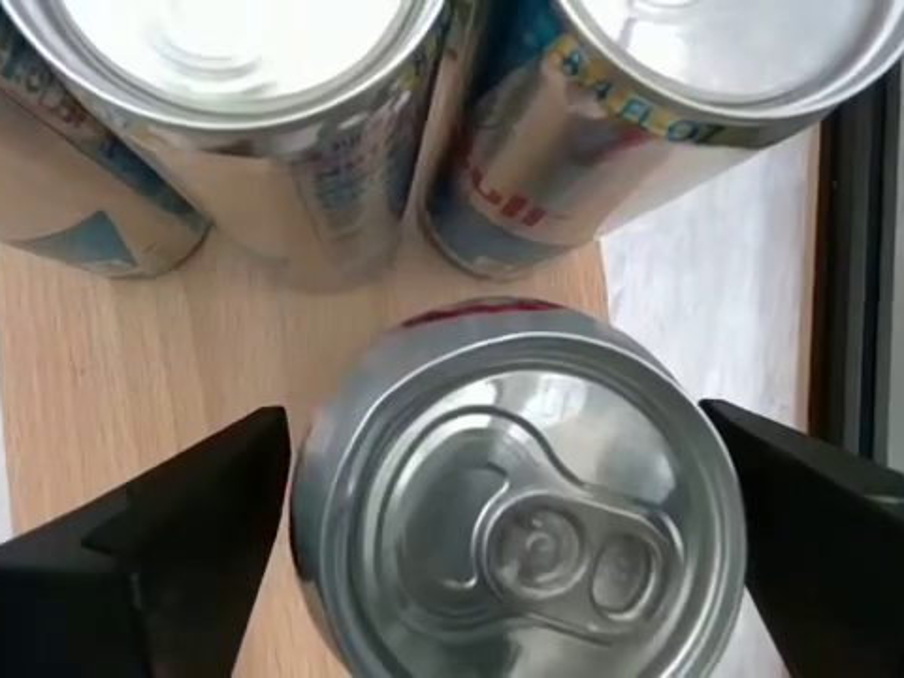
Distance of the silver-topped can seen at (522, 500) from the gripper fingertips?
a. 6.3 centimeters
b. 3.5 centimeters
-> b.
